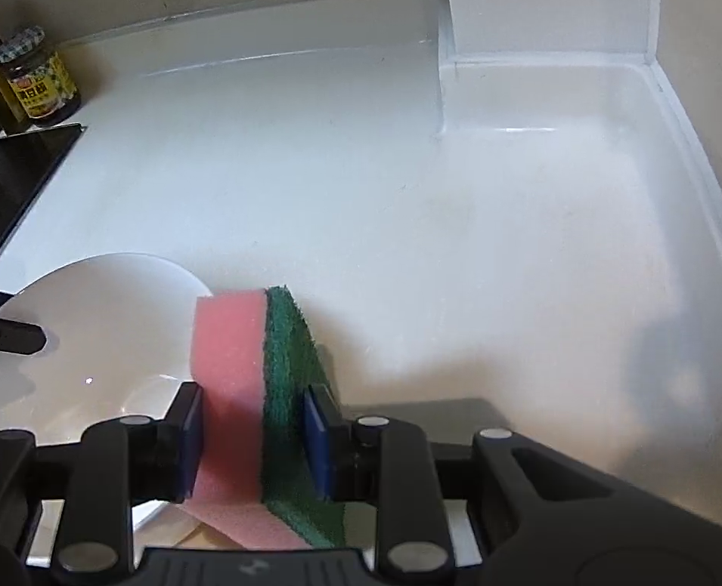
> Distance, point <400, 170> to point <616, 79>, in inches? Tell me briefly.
My estimate is 6.6 inches.
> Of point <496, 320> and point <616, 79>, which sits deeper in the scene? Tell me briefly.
It's point <616, 79>.
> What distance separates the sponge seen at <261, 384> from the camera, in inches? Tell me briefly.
It's 5.4 inches away.
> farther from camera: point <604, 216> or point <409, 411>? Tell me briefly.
The more distant is point <604, 216>.
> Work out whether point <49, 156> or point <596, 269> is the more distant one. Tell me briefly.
point <49, 156>
